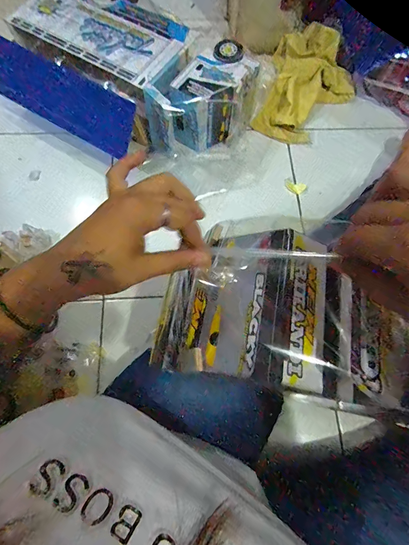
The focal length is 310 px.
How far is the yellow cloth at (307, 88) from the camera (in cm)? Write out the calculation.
Edge pixels: (328, 26), (290, 144)
Actual span ≈ 29.5 cm
Apparent span = √((328 − 290)² + (144 − 26)²) = 124 px
Depth = focal length × actual span ÷ apparent span = 310 × 29.5 ÷ 124 = 73.8 cm
